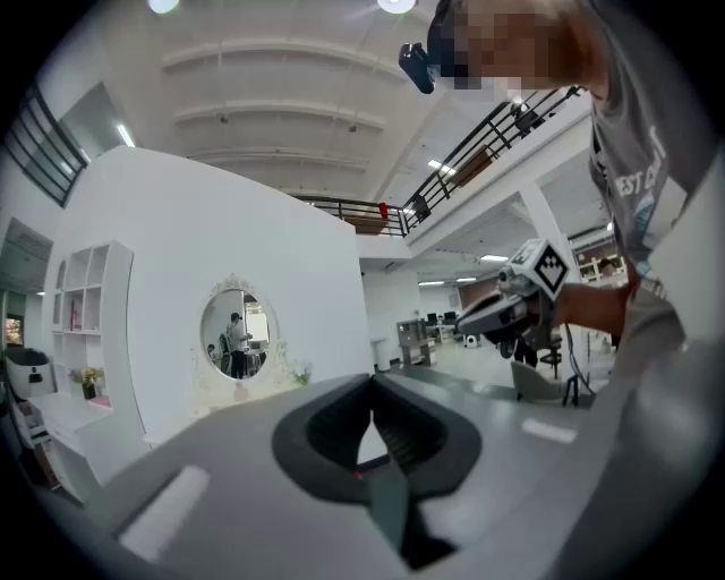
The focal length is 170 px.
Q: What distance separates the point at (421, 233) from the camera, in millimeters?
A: 3212 millimeters
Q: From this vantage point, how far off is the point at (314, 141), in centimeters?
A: 377.4 centimeters
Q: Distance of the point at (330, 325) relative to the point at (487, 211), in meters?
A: 2.533 meters
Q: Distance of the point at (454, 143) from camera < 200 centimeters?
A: no
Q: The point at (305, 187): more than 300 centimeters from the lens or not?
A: yes
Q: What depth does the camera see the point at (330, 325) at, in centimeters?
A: 118.9 centimeters
